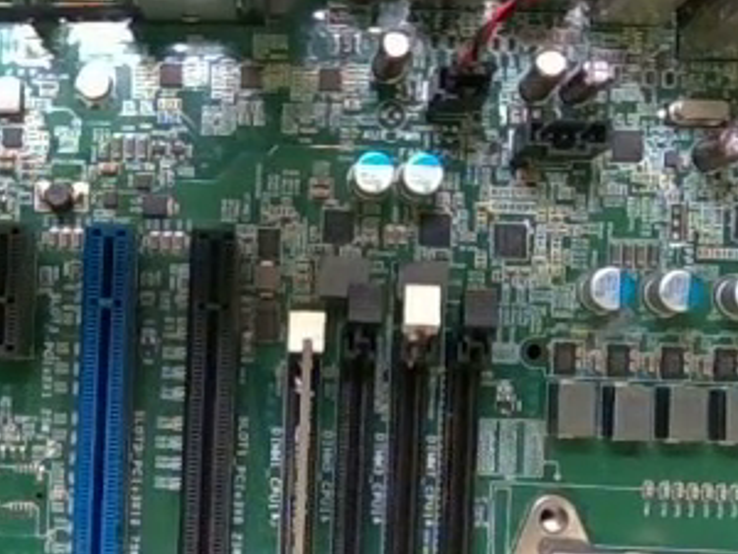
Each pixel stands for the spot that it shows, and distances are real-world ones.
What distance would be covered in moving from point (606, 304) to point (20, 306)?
111mm

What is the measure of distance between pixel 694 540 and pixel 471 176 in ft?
0.273

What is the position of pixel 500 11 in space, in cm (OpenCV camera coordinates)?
(2.1, -4.3, 16.9)

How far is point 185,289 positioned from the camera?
7.51 inches

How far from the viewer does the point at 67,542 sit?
0.601ft

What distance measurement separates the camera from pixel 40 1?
18.7 cm

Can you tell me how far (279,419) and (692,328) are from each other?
8.2 centimetres

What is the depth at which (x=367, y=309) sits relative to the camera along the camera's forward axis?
0.571ft

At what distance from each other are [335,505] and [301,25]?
0.095 m

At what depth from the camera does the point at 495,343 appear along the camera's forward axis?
196 mm

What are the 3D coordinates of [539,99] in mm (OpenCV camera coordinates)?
(32, -34, 199)

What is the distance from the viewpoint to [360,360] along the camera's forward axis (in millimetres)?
188

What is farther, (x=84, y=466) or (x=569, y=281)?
(x=569, y=281)

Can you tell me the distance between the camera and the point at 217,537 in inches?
7.16

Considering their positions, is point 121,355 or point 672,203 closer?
point 121,355

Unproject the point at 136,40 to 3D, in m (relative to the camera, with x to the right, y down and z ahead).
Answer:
(-0.047, -0.047, 0.196)

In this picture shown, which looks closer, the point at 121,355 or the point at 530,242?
the point at 121,355

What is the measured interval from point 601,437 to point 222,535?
2.99 inches

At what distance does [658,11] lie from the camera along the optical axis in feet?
0.647

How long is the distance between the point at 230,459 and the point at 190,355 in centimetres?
2.2

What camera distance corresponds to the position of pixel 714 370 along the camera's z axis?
19.8 centimetres
